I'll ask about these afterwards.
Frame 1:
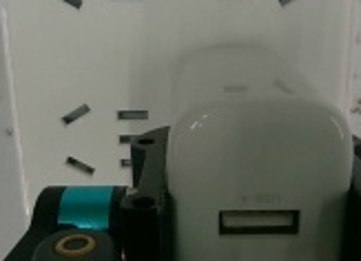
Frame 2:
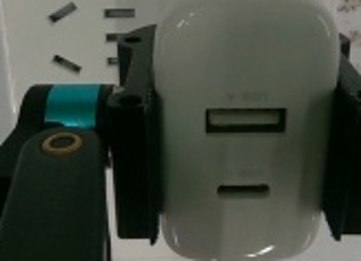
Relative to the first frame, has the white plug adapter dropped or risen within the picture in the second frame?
Risen
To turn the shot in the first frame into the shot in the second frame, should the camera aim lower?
Yes
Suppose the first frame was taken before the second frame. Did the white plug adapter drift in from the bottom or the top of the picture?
The bottom
